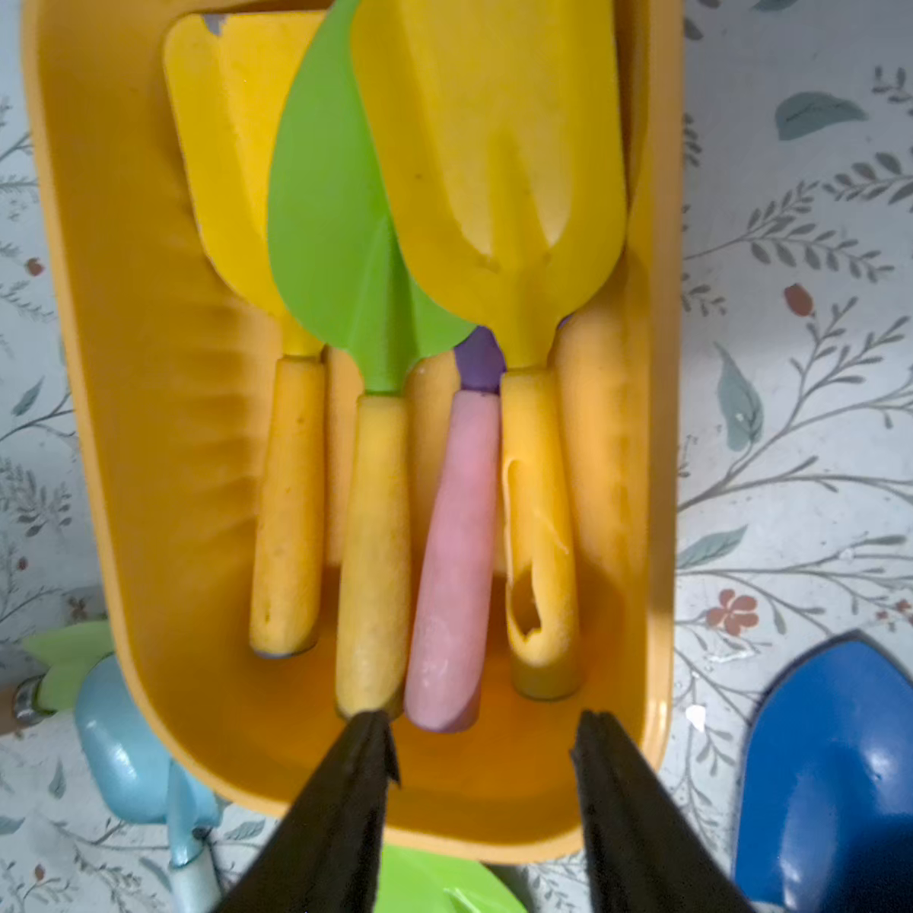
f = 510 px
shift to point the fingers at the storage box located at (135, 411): Left: 0.116 m, then up: 0.023 m.
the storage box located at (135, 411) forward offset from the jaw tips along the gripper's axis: 0.091 m.
